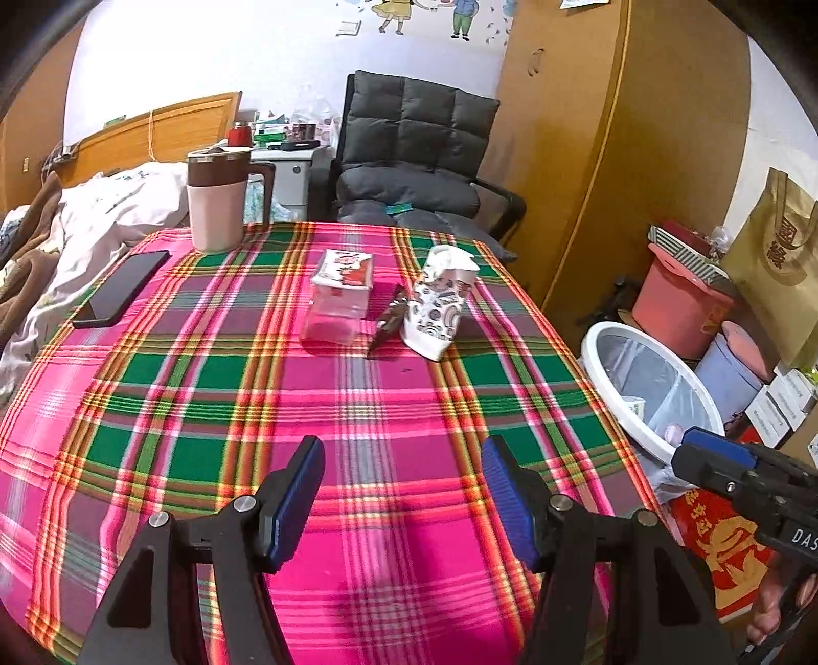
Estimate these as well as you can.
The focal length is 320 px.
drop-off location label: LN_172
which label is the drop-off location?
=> LN_172
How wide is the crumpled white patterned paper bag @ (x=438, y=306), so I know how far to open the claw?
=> 4.2 centimetres
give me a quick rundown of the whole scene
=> A table with a bright checked cloth holds a phone, a lidded mug, a small clear-and-white box and some crumpled packaging. Behind it are a bed, a padded office chair and brown cabinets, with a lined trash bin on the right. Black gripper jaws with blue pads reach in from the bottom, and part of another gripper is at the right edge.
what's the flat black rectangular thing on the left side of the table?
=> a smartphone
